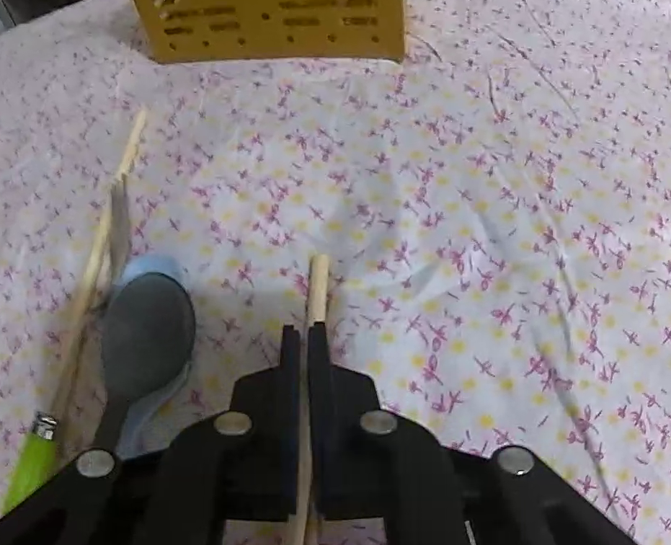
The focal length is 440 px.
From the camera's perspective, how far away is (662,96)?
0.590ft

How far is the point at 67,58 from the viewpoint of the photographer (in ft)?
0.829

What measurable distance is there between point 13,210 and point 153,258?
10.7 cm

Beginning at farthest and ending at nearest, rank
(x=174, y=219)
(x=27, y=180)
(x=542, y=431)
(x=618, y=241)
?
(x=27, y=180)
(x=174, y=219)
(x=618, y=241)
(x=542, y=431)

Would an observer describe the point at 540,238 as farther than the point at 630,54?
No

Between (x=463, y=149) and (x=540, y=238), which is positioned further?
(x=463, y=149)

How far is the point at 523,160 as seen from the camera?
0.547 feet

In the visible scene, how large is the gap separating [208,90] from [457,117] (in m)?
0.125

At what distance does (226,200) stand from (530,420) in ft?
0.442

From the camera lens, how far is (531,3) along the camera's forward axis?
0.760ft

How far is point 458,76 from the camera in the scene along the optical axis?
198 millimetres

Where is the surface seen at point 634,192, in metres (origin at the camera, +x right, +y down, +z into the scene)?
(0.125, -0.029, 0.153)

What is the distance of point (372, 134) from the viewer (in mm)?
181

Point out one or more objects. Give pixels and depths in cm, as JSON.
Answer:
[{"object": "loose chopstick", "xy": [101, 238], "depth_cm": 16.5}, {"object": "round table", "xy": [620, 179], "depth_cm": 15.7}, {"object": "grey spoon", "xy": [148, 324], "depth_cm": 13.5}, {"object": "green-handled fork", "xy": [32, 460], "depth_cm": 10.9}]

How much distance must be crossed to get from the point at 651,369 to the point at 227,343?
142mm

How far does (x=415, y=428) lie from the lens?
0.263 ft

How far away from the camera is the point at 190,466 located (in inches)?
2.62

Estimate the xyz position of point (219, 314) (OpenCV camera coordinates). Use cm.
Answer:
(-3.9, 1.5, 14.5)
